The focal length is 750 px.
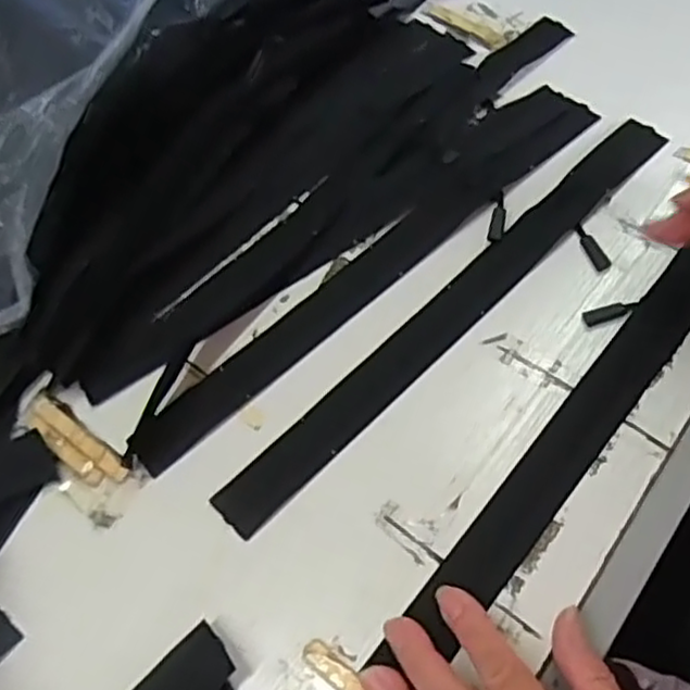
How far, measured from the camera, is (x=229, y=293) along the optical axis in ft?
1.518

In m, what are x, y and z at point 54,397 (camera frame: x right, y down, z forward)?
(-0.162, 0.029, 0.447)

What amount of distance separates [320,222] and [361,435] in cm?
14.7

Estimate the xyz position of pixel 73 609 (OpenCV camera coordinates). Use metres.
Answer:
(-0.131, 0.129, 0.388)

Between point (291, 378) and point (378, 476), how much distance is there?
77mm

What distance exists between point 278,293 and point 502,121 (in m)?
0.189

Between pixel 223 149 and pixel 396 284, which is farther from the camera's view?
pixel 223 149

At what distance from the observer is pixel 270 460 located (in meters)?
0.408

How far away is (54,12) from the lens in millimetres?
459

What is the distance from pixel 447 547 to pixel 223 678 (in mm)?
118

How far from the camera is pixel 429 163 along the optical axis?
0.471 metres

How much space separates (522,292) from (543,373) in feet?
0.172

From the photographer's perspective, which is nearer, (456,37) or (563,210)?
(563,210)

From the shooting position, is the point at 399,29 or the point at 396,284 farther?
the point at 399,29

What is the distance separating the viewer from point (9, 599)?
0.394m

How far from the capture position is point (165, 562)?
0.390 meters

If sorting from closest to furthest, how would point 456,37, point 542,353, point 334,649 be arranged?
point 334,649 → point 542,353 → point 456,37

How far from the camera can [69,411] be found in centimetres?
44.2

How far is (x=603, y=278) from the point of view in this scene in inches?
16.61

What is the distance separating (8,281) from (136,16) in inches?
6.42

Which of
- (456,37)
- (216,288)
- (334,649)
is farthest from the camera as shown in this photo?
(456,37)

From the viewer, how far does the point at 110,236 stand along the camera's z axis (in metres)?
0.495

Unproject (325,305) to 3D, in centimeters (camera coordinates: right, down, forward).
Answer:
(-1.0, -2.3, 44.6)
